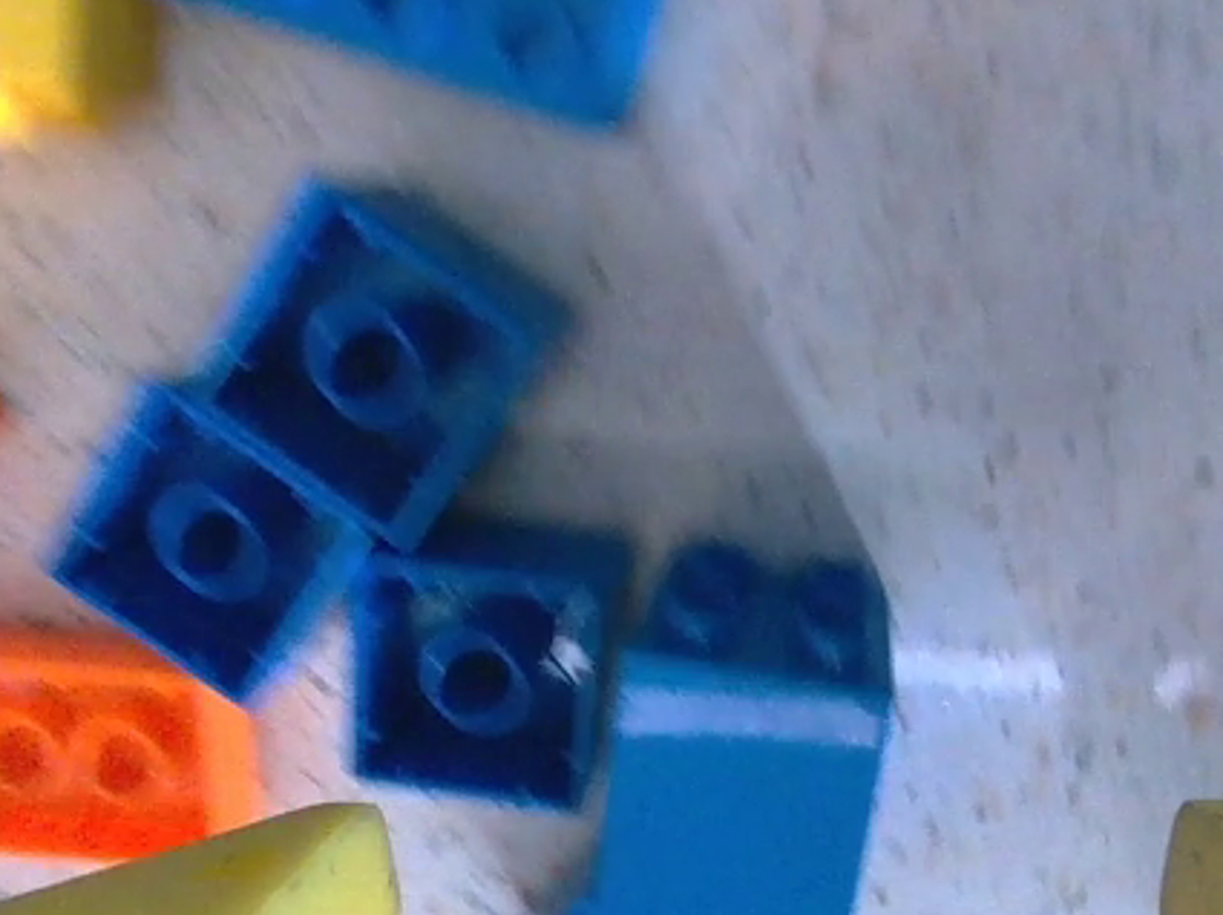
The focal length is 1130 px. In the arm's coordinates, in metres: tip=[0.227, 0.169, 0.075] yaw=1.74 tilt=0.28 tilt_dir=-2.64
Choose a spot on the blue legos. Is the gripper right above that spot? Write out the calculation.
Blue legos: at (387, 358)
Where the gripper would land: (803, 692)
Error right in the picture ≈ -0.052 m
Error up in the picture ≈ 0.036 m
Picture right, in the arm's axes = (cos(yaw), sin(yaw)) = (cos(1.74), sin(1.74)) = (-0.168, 0.986)
Picture up, in the arm's axes = (-sin(yaw), cos(yaw)) = (-0.986, -0.168)
Move = error right · picture right + error up · picture up = -0.052 · (-0.168, 0.986) + 0.036 · (-0.986, -0.168) = (-0.027, -0.057) m
Goal = tip + move = (0.227, 0.169) + (-0.027, -0.057) = (0.200, 0.112) m
Length of the move = √((-0.027)² + (-0.057)²) = 0.063 m
Lined up (within 0.02 m)? 0.063 ≥ 0.02, so no
